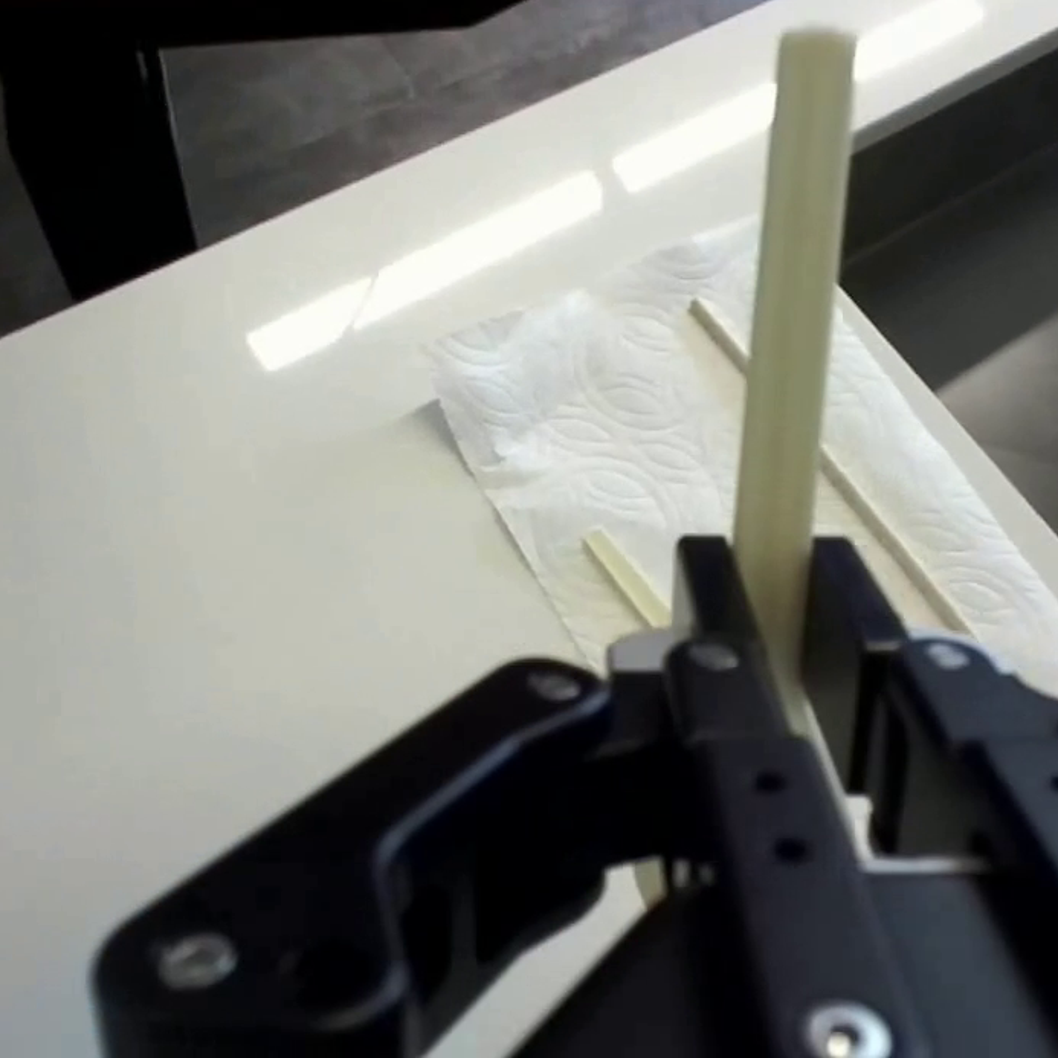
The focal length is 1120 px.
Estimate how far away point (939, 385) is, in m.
0.684
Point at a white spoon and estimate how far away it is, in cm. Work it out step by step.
Pixel: (791, 335)
Endpoints: (745, 376), (826, 381)
Apparent size = sqrt((826 - 745)^2 + (381 - 376)^2) = 81 px
Real size: about 1.1 cm
Distance = focal length * real size / apparent size = 1120 * 1.1 / 81 = 15.2 cm
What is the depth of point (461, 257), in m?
0.460
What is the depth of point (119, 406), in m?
0.410
